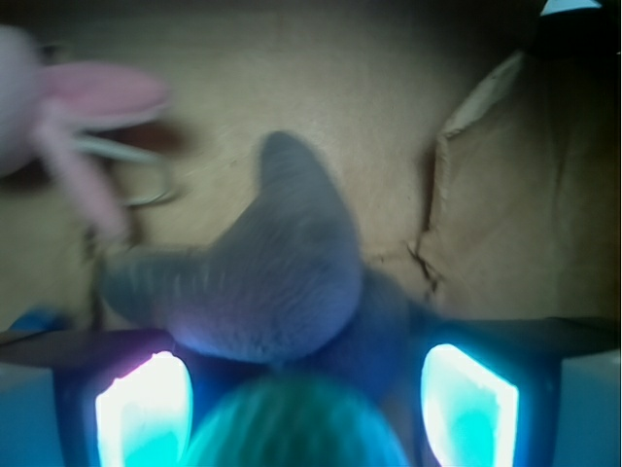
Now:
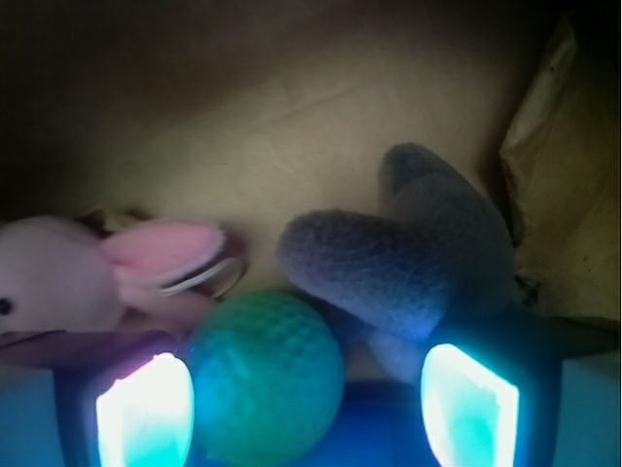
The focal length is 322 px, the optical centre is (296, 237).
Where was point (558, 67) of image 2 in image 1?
[500, 78]
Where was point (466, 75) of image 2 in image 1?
[426, 82]
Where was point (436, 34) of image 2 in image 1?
[413, 40]
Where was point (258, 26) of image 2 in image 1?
out of view
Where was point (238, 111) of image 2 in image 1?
[227, 28]
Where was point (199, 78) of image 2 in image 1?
out of view
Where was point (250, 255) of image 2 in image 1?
[187, 159]
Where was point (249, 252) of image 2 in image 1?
[187, 156]
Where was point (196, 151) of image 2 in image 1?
[174, 46]
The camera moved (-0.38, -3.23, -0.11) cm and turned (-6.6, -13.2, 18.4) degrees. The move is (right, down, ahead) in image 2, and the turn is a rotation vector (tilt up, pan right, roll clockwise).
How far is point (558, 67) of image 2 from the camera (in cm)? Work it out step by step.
In image 1: (500, 78)
Lens distortion: too large to triangulate
Depth by eye ≈ 6.4 cm
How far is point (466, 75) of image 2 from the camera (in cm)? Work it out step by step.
In image 1: (426, 82)
Lens distortion: too large to triangulate
Depth by eye ≈ 9.0 cm
